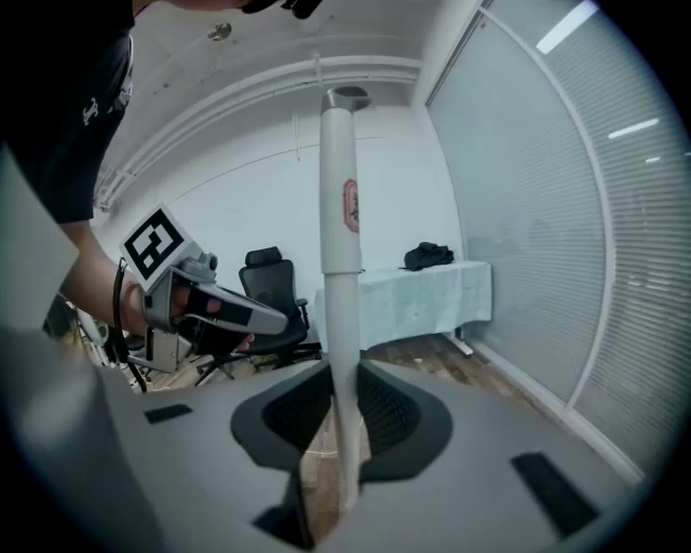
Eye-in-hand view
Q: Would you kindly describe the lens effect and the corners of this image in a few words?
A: Strong fisheye distortion with dark corners.
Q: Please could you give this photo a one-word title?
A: Gripping
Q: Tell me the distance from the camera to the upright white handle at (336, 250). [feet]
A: Roughly 0.3 ft.
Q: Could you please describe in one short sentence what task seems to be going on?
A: A hand-held gripper seems to be holding a pale, upright rod-like object.
